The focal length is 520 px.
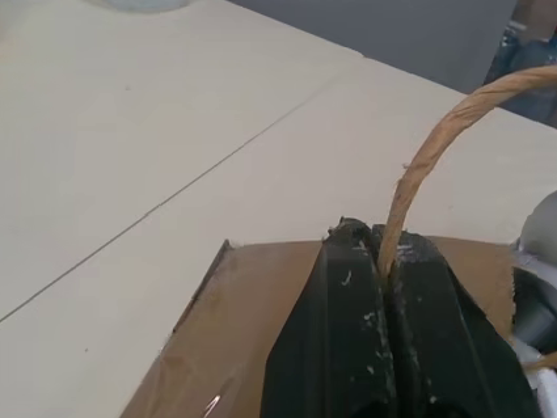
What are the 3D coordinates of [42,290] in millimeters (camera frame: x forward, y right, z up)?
(317, -137, -48)

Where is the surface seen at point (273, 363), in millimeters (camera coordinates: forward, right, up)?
(67, -1, -20)

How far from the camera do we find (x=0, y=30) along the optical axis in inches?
22.25

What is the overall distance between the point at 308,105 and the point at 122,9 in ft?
0.972

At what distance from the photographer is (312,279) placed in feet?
0.257

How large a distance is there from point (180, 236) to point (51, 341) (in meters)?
0.106

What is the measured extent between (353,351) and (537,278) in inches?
6.78

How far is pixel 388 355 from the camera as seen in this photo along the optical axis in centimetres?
6.2

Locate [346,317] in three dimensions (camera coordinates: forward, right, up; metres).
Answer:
(0.066, 0.009, -0.014)

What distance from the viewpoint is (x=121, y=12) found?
65.6 cm

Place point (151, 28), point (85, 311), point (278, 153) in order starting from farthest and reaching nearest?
point (151, 28) > point (278, 153) > point (85, 311)

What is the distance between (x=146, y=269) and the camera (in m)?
0.339

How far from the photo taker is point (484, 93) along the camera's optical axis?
8.1cm

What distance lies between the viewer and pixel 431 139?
85 millimetres

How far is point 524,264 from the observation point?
216 millimetres

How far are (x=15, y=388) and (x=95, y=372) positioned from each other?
0.037m

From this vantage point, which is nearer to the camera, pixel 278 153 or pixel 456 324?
pixel 456 324

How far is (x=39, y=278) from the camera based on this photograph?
0.322 meters

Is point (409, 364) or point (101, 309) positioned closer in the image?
point (409, 364)

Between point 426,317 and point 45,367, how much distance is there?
0.866 ft

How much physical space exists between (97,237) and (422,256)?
12.25 inches

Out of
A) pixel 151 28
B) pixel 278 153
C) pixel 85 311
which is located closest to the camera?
pixel 85 311
